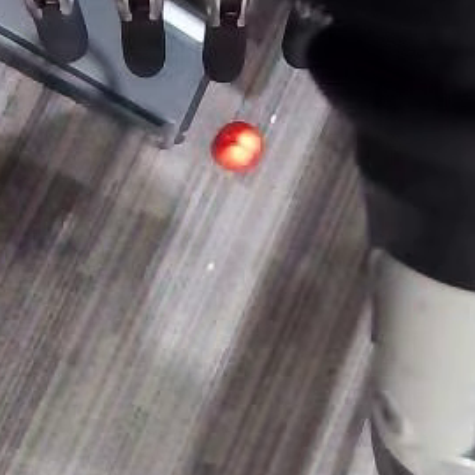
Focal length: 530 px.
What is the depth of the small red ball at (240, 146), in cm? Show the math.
Physical span ~ 5.9 cm
Endpoints: (211, 146), (263, 146)
Apparent span = 263 - 211 = 52 px
Depth = focal length * physical span / apparent span = 530 * 5.9 / 52 = 60.1 cm
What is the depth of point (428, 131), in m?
0.067
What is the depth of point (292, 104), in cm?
68.6
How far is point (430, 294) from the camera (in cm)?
8.5
